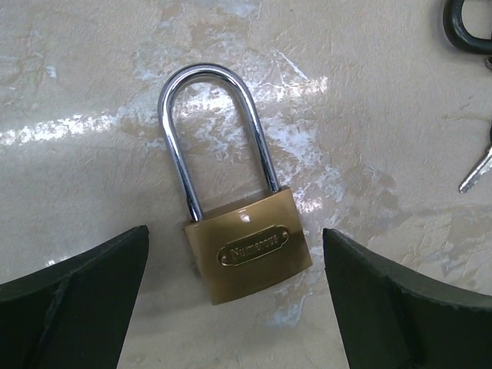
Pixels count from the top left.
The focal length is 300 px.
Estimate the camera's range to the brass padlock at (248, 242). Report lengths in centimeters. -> About 14.6 centimeters
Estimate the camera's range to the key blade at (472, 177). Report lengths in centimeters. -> About 18.6 centimeters
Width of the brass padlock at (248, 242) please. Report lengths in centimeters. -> About 4.7 centimeters
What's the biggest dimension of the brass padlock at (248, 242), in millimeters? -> About 115 millimeters
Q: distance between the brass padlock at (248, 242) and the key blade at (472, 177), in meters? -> About 0.150 meters
